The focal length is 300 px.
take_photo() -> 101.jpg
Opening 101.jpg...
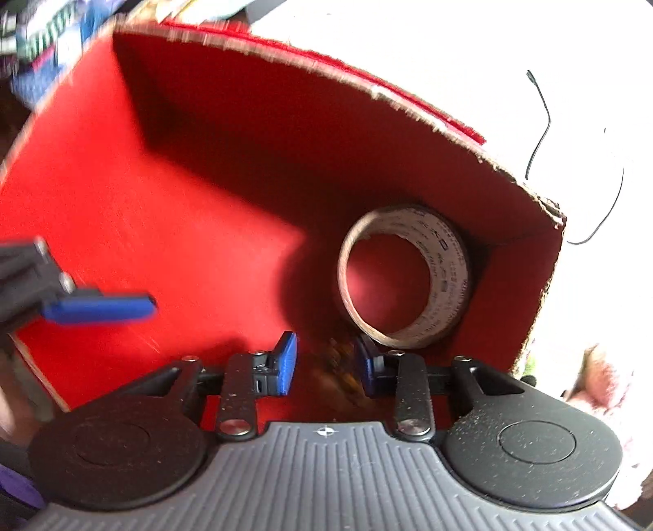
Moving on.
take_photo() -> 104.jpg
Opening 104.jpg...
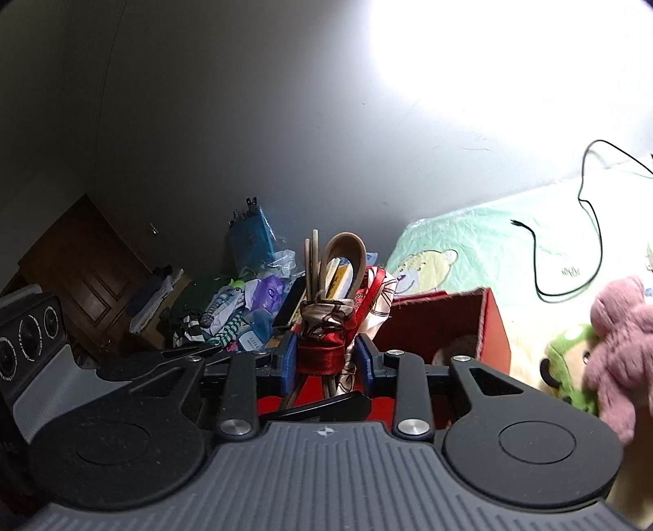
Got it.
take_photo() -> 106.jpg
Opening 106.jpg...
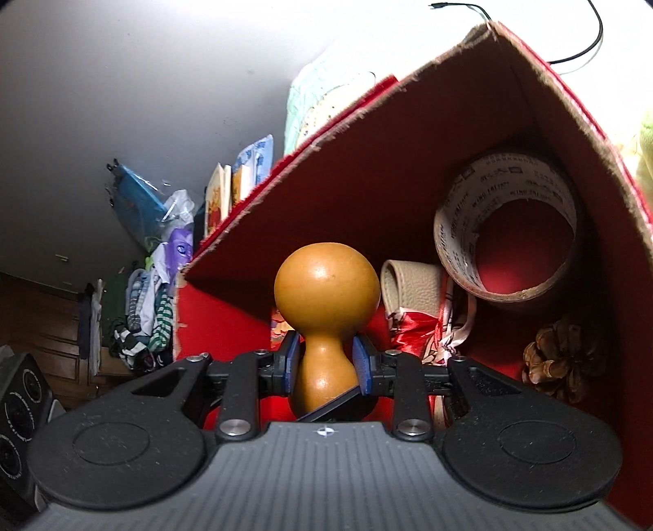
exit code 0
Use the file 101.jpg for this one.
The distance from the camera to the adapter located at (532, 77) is two hundred sixty-five millimetres.
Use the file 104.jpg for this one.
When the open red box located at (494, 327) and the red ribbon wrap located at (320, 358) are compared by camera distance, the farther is the open red box.
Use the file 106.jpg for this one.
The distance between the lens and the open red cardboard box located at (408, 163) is one hundred fifty-one millimetres.
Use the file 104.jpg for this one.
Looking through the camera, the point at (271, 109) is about seven hundred fourteen millimetres away.
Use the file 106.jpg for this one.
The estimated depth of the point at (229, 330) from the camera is two hundred seventy-one millimetres.
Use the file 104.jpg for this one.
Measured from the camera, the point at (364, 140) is six hundred sixty-five millimetres away.
